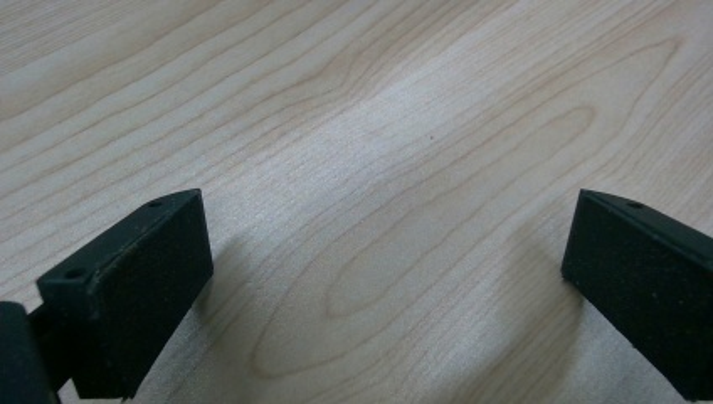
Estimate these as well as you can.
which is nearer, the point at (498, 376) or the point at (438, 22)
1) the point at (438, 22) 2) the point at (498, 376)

2

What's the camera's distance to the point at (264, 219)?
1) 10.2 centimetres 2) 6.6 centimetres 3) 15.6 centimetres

1

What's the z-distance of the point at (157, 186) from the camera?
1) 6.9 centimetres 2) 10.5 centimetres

2

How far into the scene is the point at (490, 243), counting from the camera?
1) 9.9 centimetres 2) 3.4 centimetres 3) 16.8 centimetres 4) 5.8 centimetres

1

